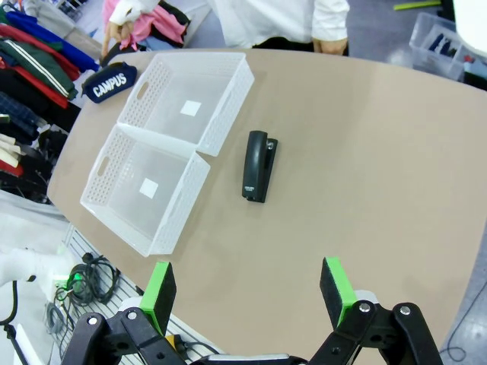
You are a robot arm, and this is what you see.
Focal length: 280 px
The actual length of the black stapler is close to 11.6 cm.
The black stapler is at a depth of 44.8 cm.
